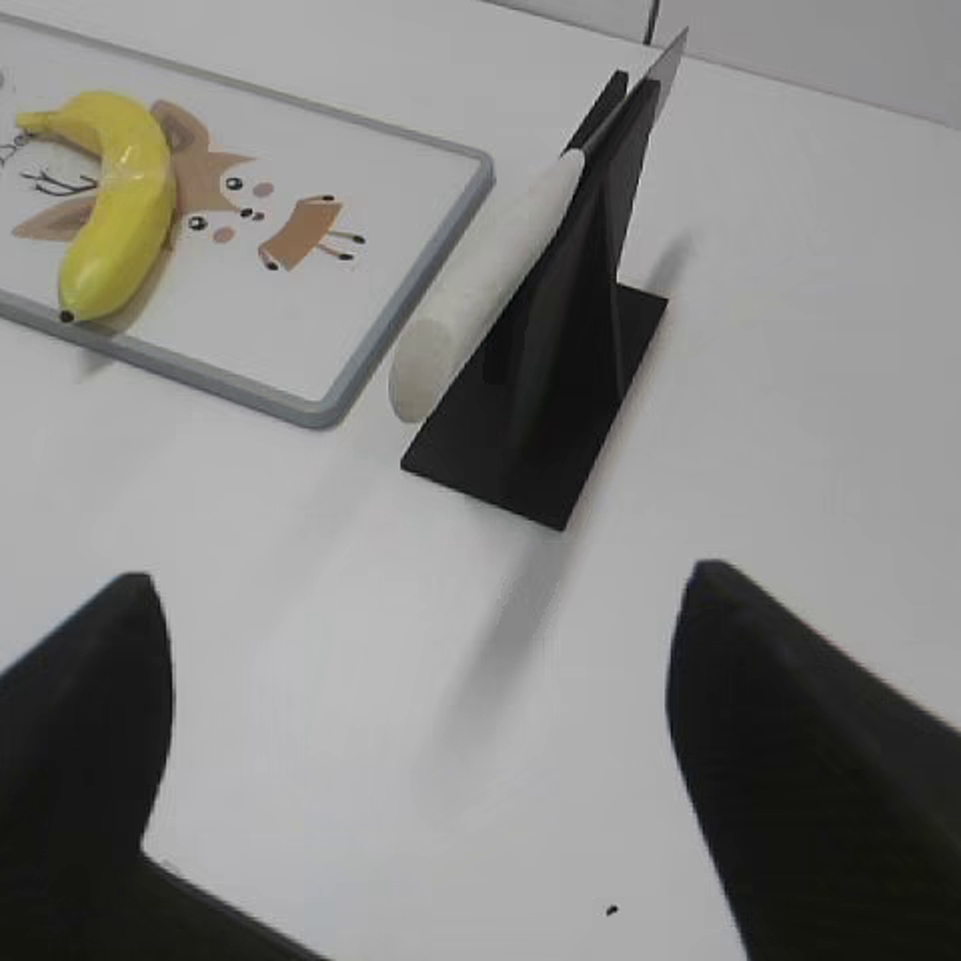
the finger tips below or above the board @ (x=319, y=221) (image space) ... Below.
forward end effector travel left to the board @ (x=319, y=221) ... 42.8 centimetres.
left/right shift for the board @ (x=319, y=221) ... Left: 4.9 centimetres.
